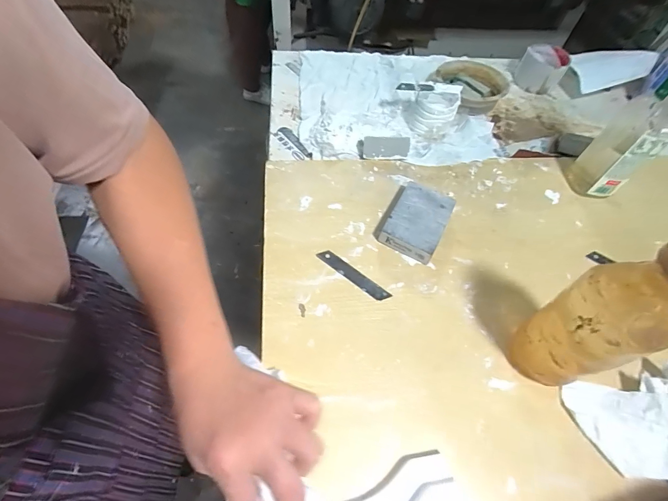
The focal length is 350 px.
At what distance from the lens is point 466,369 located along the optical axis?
371 millimetres

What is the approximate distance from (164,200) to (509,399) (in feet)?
1.253

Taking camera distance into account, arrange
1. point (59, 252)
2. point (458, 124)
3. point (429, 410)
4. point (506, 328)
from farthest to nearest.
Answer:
point (458, 124) > point (506, 328) > point (429, 410) > point (59, 252)

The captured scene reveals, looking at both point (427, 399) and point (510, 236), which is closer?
point (427, 399)

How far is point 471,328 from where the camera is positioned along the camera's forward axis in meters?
0.396

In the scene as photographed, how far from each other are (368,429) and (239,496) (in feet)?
0.435

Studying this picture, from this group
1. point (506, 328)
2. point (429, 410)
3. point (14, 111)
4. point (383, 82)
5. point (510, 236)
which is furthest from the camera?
point (383, 82)

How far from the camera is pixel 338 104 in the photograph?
626 millimetres

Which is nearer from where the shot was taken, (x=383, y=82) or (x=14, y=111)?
(x=14, y=111)

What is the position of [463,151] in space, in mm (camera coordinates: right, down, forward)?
(208, -159, 555)

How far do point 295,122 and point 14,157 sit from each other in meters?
0.443

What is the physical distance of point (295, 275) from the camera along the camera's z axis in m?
0.414

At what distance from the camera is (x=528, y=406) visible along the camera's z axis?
355mm

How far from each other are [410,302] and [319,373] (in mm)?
133

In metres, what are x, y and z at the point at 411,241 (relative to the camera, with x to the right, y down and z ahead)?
(0.096, -0.011, 0.426)

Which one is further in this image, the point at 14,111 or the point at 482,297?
the point at 482,297

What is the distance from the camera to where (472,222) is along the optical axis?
480 millimetres

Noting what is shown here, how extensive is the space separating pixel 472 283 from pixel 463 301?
0.029m

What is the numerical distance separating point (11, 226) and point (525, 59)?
31.65 inches

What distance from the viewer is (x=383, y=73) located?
681mm

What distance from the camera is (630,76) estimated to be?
25.43 inches

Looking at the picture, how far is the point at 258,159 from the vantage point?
6.012 ft

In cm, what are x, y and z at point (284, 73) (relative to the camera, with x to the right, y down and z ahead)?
(-9.6, -34.0, 66.7)
